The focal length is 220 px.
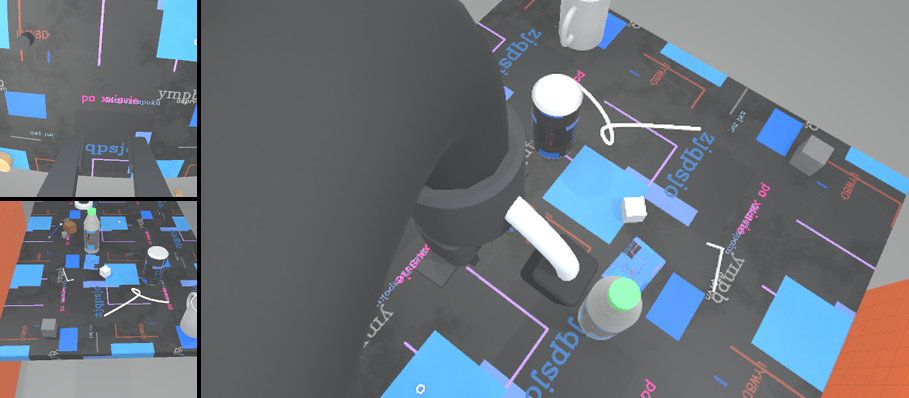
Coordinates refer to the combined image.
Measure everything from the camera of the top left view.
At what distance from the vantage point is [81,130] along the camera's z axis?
393mm

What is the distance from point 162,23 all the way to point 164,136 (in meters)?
0.213

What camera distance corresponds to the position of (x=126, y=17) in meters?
0.287

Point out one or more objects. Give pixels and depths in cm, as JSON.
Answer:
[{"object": "cylinder", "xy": [2, 161], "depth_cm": 42.4}, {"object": "cap", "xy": [25, 41], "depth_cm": 28.8}]

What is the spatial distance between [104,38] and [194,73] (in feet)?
0.517

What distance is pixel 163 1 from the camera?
0.890 ft

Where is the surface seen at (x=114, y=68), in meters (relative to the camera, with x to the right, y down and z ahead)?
(0.024, -0.046, 0.328)

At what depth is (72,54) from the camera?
319 millimetres

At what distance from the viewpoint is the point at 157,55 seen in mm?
314

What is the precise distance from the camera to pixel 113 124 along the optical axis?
0.384 metres

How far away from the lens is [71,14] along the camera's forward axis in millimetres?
287

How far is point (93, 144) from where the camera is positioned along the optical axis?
41.1 centimetres

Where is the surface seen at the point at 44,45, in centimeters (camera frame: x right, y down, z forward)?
(-8.2, -7.9, 31.2)
